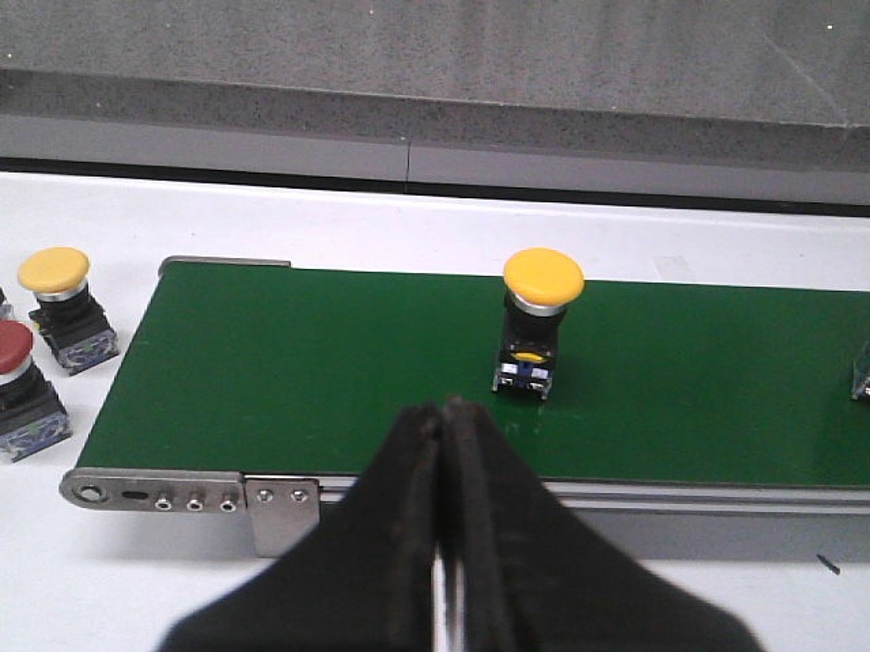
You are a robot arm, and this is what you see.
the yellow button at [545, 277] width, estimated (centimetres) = 3.8
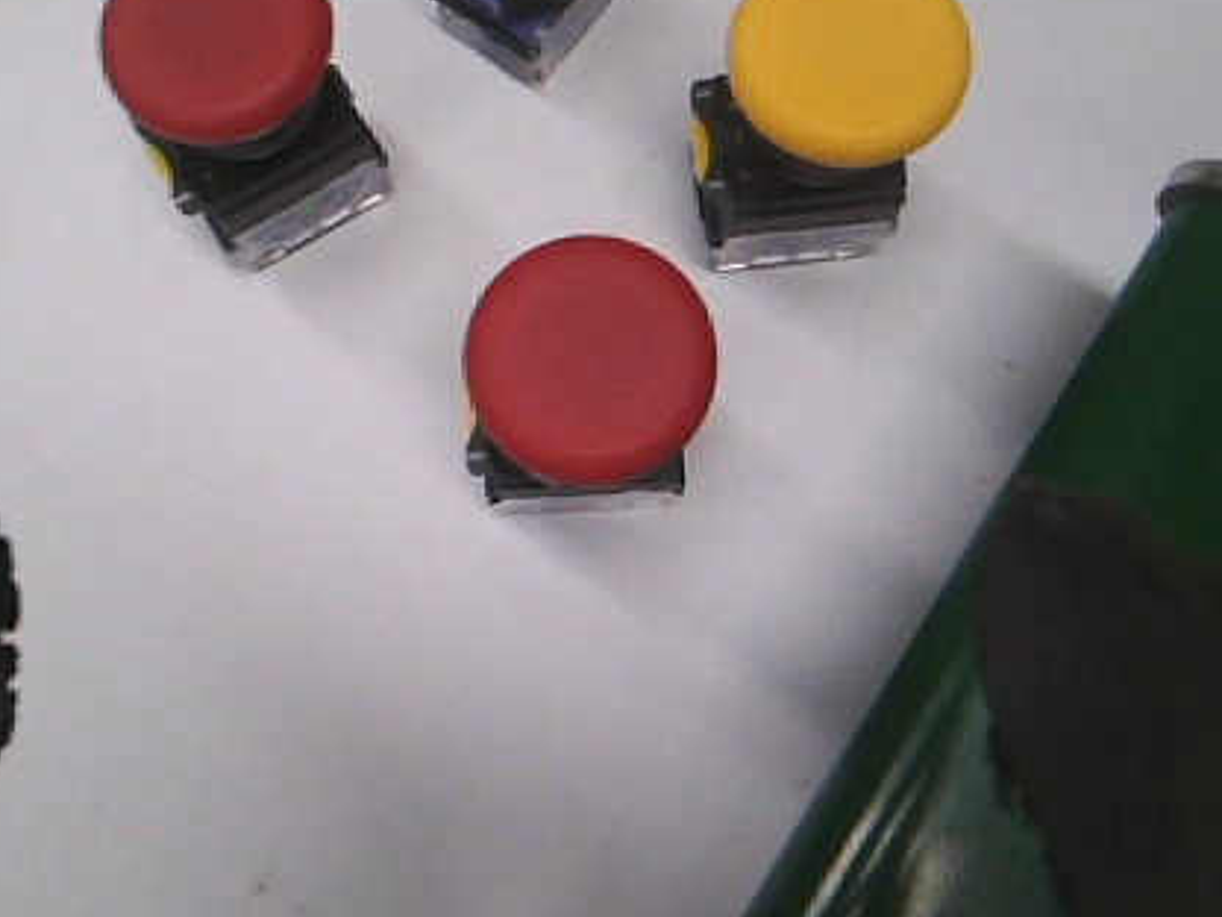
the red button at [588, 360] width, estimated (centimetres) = 3.7
